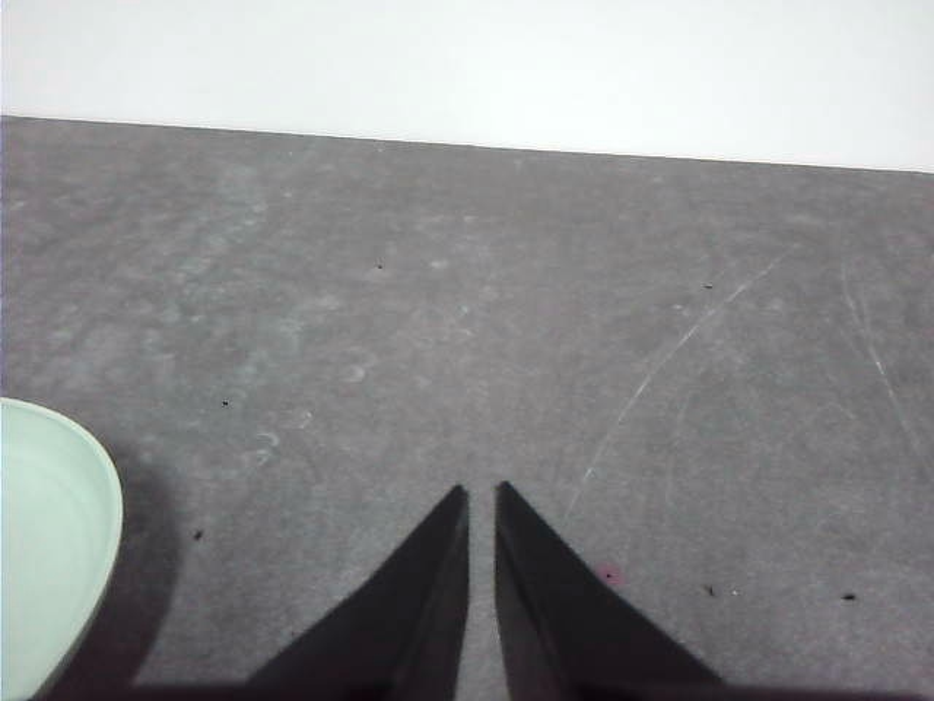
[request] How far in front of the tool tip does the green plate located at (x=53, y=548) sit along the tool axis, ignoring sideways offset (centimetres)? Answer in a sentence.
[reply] Counting only the direction the gripper points, the green plate located at (x=53, y=548) is ahead of the jaw tips by 9.6 cm.
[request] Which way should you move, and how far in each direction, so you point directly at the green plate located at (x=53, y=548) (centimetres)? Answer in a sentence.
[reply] The end effector points straight at the green plate located at (x=53, y=548) after shifting 15.7 cm left and 8.4 cm down.
